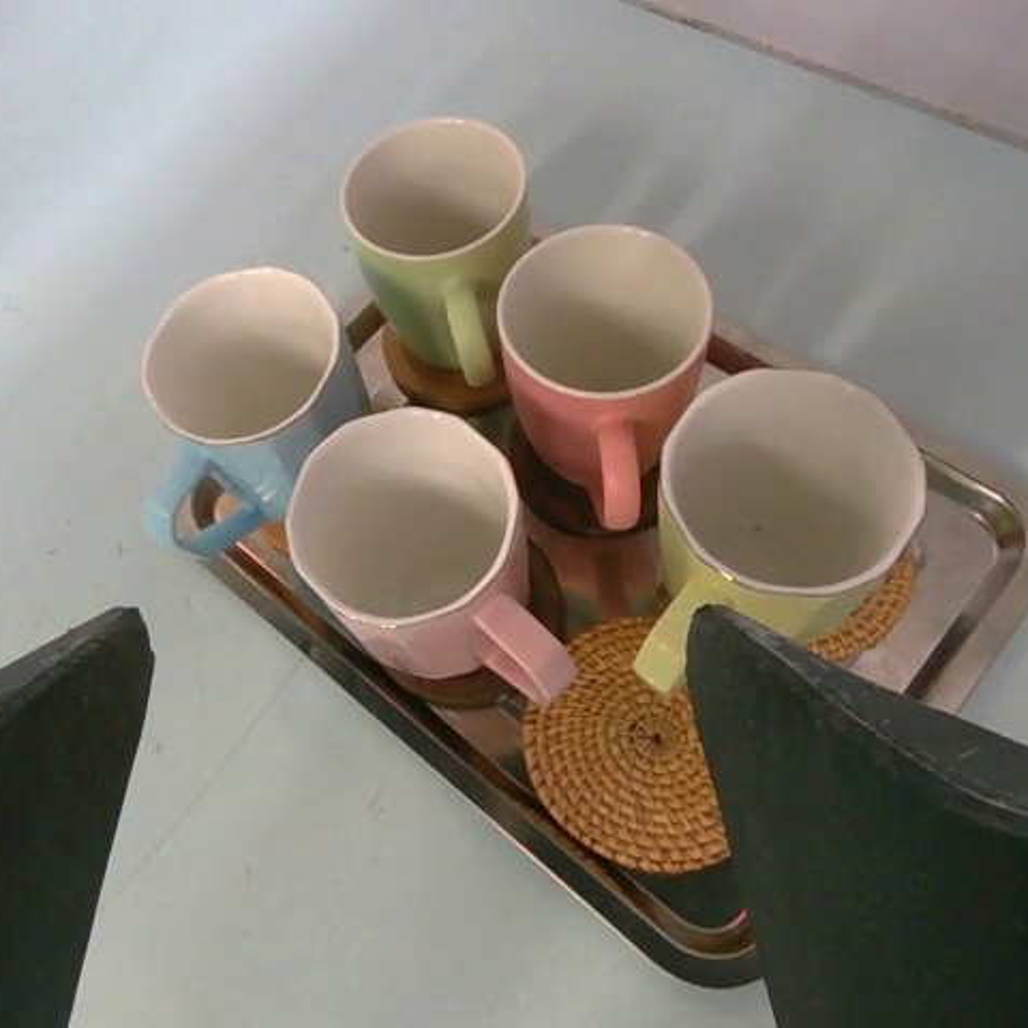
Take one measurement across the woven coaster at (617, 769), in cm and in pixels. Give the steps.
Actual size ≈ 10.0 cm
Edge pixels: (582, 635), (646, 871)
Size in pixels = √((646 - 582)² + (871 - 635)²) = 245 px
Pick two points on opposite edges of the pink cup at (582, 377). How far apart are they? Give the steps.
Actual size ≈ 10.1 cm
Edge pixels: (545, 460), (648, 231)
Size in pixels = √((648 - 545)² + (460 - 231)²) = 251 px
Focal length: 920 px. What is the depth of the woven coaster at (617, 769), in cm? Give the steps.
Distance = focal length × actual size / size in pixels = 920 × 10.0 / 245 = 37.6 cm
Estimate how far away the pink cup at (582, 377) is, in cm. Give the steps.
Distance = focal length × actual size / size in pixels = 920 × 10.1 / 251 = 37.0 cm
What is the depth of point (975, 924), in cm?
7.3
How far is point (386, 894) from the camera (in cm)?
38.2
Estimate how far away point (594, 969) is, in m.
0.358
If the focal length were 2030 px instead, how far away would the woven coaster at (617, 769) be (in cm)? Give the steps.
Distance = focal length × actual size / size in pixels = 2030 × 10.0 / 245 = 82.9 cm
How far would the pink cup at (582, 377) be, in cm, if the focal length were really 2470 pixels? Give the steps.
Distance = focal length × actual size / size in pixels = 2470 × 10.1 / 251 = 99.4 cm
